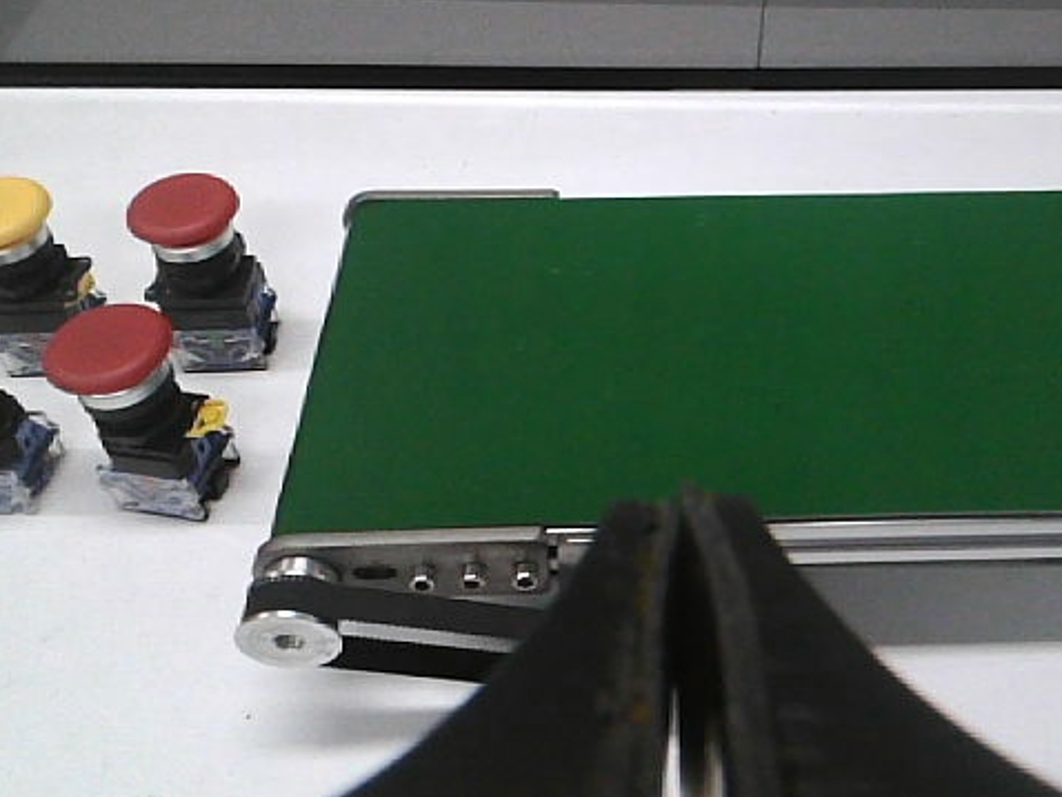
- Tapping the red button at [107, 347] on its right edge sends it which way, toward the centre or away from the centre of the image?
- Away from the centre
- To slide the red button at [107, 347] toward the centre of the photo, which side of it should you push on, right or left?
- Left
